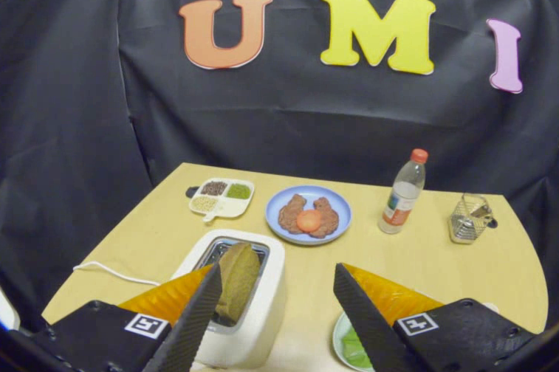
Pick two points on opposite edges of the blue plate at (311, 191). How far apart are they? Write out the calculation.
Physical size: about 20.7 cm
Edge pixels: (266, 215), (351, 215)
Size in pixels = 351 - 266 = 85 px
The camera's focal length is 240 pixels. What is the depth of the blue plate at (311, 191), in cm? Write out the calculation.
Distance from the camera = focal length * physical size / size in pixels = 240 * 20.7 / 85 = 58.4 cm
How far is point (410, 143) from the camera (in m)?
0.707
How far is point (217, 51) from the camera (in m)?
0.657
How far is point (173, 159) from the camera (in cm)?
87.2
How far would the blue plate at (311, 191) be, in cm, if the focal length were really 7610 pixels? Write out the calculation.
Distance from the camera = focal length * physical size / size in pixels = 7610 * 20.7 / 85 = 1853.3 cm
